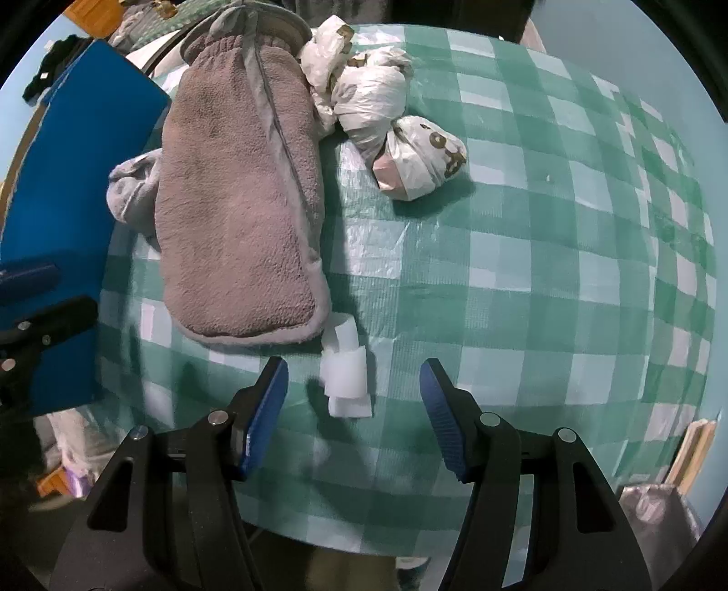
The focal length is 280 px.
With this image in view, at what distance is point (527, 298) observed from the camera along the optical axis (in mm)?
125

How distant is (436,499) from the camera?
12.5 cm

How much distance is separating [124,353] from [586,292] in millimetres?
319

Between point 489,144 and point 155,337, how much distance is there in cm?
24.7

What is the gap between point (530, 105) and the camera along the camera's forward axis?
0.419 ft

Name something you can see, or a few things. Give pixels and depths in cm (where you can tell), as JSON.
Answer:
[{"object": "blue cardboard box", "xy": [68, 181]}, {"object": "rolled light grey sock", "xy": [132, 191], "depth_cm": 12.5}, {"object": "long brown fleece pouch", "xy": [237, 191], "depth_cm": 12.3}]

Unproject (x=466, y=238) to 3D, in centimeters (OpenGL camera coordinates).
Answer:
(5.8, 2.9, -13.2)

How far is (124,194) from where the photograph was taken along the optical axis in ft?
0.404

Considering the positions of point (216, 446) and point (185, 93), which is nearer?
point (216, 446)

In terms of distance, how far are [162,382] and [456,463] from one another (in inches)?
7.31

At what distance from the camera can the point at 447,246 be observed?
134mm

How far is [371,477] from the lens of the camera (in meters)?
0.132

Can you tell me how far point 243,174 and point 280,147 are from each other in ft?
0.080

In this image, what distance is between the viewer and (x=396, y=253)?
13.7cm

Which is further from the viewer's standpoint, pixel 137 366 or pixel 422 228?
pixel 137 366

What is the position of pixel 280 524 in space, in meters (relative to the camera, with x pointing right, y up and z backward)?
(-0.048, -0.155, -0.137)

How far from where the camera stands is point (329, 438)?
0.450ft

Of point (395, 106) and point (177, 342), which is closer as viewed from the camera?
point (395, 106)
